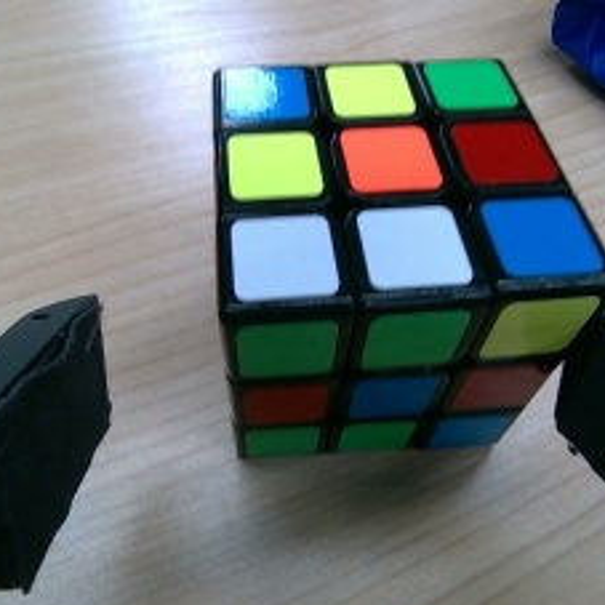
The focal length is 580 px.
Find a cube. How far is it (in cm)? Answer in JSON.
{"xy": [395, 251], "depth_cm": 7.4}
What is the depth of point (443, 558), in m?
0.114
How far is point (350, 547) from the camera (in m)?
0.115
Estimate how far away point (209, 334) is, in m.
0.142
